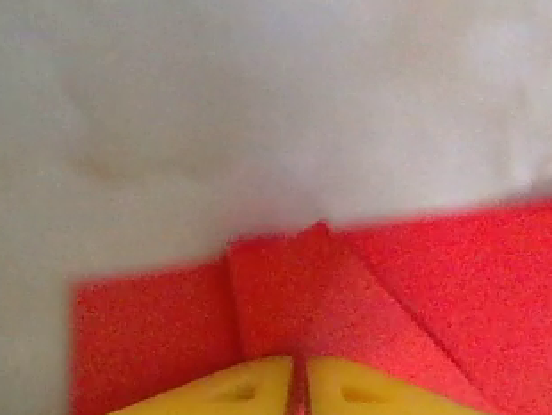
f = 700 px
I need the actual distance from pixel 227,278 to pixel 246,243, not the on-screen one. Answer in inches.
About 0.2 inches
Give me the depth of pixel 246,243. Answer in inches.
About 3.4 inches
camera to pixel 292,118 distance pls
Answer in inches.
About 3.3 inches
